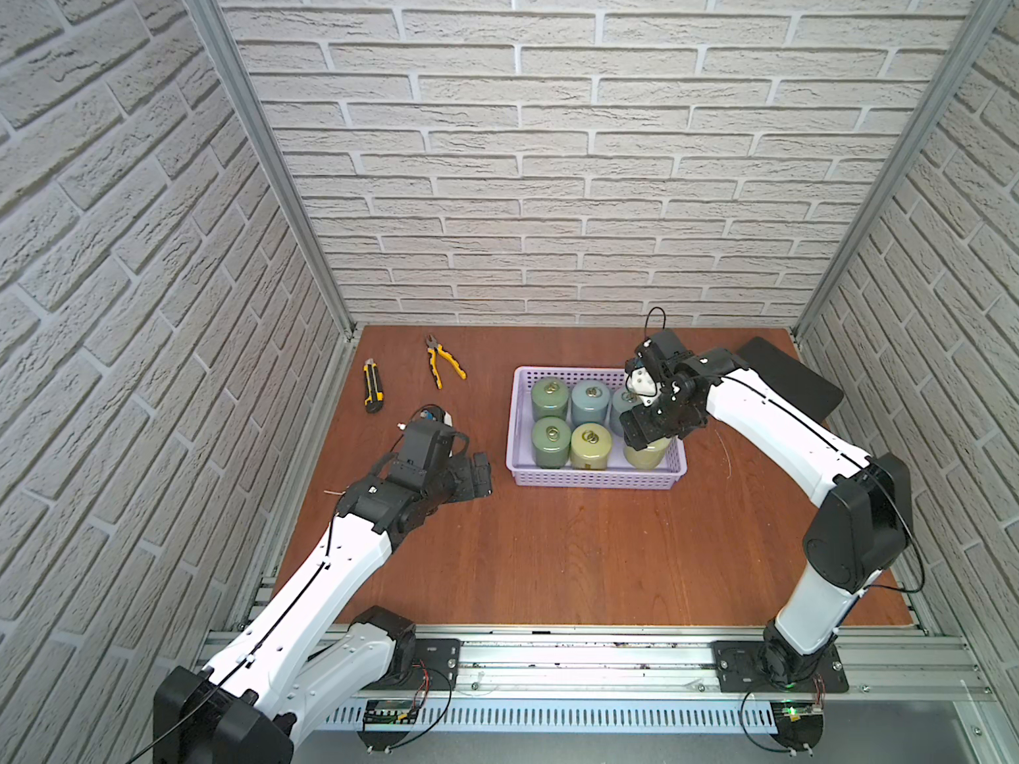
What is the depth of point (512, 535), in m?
0.89
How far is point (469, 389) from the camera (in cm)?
111.0
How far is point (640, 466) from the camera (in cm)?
89.3
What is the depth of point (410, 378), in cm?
112.5
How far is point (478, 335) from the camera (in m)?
1.22
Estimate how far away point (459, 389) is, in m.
1.11
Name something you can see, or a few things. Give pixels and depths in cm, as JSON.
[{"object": "yellow black pliers", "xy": [434, 348], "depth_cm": 116.4}, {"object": "yellow black utility knife", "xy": [374, 399], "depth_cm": 106.8}]
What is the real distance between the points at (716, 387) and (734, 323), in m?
0.75
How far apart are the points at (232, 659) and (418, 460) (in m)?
0.26
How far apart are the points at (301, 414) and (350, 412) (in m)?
0.10
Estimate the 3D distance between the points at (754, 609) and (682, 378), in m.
0.48
